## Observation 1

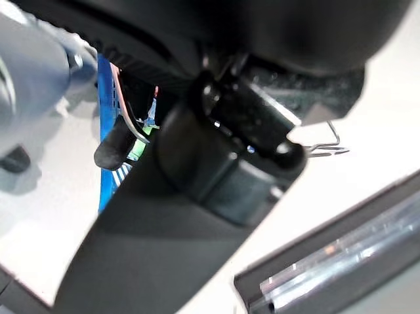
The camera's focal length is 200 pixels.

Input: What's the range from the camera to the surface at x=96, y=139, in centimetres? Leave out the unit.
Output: 39.4
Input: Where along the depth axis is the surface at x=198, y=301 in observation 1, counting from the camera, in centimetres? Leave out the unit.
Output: 68.0
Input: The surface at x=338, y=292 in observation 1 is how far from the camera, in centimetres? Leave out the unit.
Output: 59.1
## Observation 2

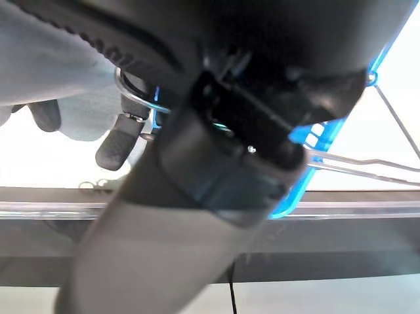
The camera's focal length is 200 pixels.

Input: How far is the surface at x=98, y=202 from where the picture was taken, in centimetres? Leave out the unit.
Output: 46.9
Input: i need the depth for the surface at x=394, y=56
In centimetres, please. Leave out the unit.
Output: 42.3
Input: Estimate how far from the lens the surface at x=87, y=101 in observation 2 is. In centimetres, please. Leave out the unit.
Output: 38.8
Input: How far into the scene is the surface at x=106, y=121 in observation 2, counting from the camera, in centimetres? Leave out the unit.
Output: 40.6
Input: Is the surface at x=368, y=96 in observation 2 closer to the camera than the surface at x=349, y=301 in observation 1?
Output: yes
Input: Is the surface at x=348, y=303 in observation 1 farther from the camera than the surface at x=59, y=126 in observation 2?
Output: yes
